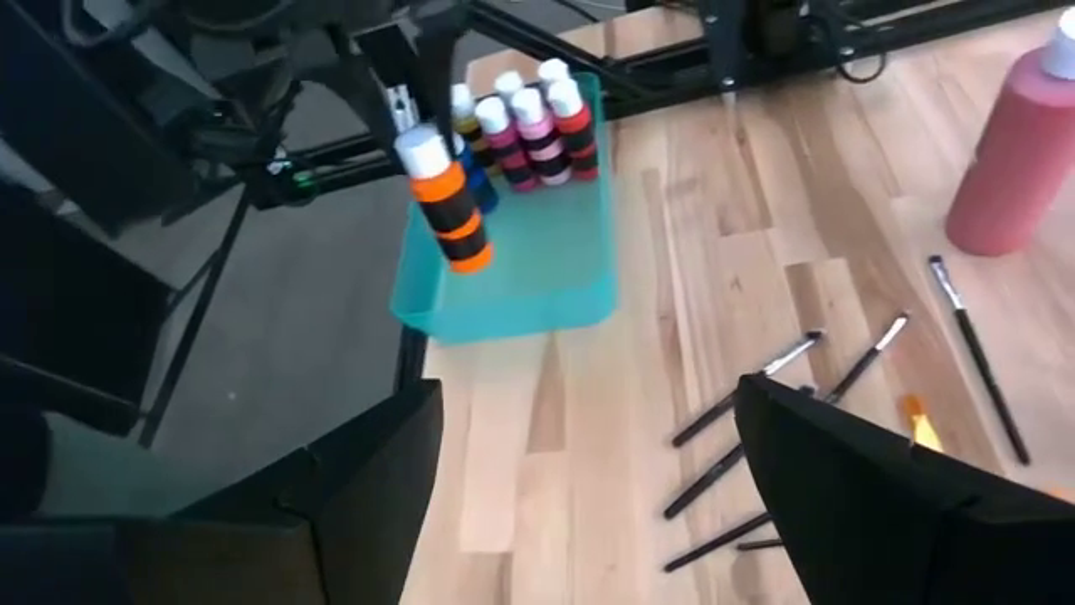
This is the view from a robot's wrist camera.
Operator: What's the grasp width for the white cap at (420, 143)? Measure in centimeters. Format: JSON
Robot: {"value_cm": 2.6}
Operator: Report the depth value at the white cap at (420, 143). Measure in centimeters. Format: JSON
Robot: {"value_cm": 30.5}
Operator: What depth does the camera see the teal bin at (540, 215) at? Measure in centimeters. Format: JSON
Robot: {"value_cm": 54.8}
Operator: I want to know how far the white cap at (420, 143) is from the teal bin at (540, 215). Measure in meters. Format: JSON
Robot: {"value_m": 0.250}
